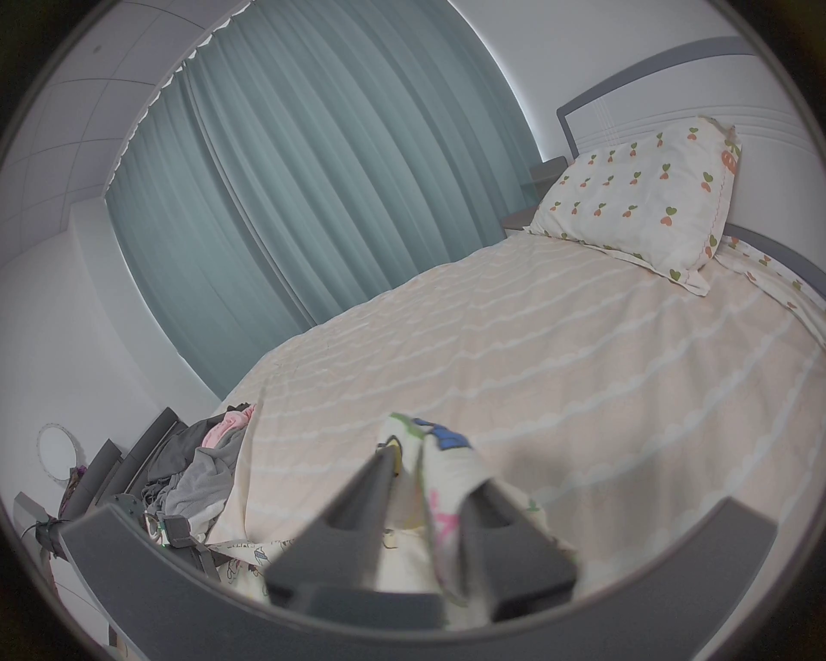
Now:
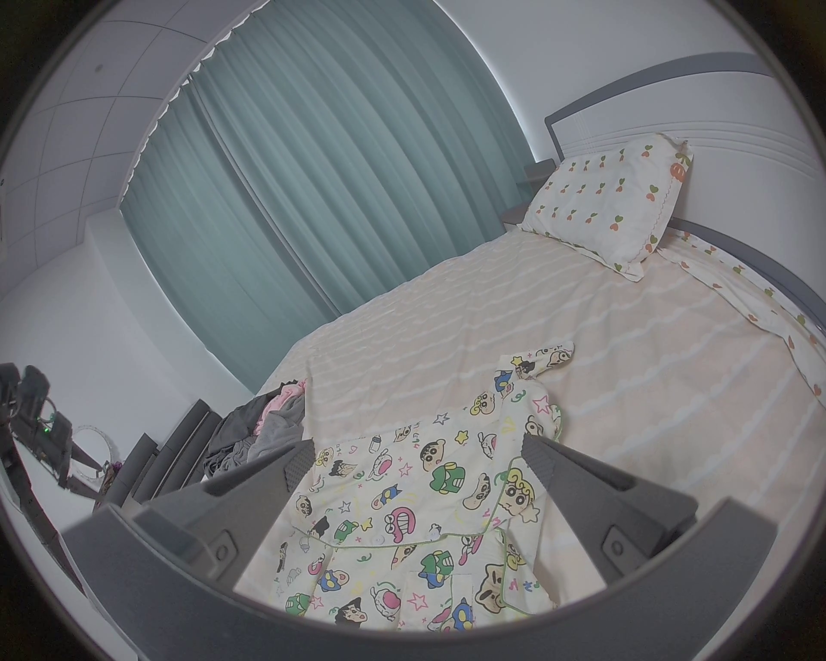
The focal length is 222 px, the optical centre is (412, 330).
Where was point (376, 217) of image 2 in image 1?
[361, 215]
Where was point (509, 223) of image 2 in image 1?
[512, 229]
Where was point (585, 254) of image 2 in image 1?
[622, 259]
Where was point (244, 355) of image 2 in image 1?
[216, 363]
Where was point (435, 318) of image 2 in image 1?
[418, 337]
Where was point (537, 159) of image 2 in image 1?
[545, 158]
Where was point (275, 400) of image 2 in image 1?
[215, 429]
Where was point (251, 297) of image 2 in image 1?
[224, 300]
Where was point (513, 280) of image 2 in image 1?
[528, 289]
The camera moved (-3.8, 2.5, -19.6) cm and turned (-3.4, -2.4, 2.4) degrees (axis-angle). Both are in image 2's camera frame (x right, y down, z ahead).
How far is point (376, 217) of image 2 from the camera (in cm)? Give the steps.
Same point in image 1: (361, 215)
Lens distortion: too large to triangulate
Estimated depth: about 131.0 cm
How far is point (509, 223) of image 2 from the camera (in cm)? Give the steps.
Same point in image 1: (512, 229)
Lens distortion: too large to triangulate
Estimated depth: about 122.2 cm
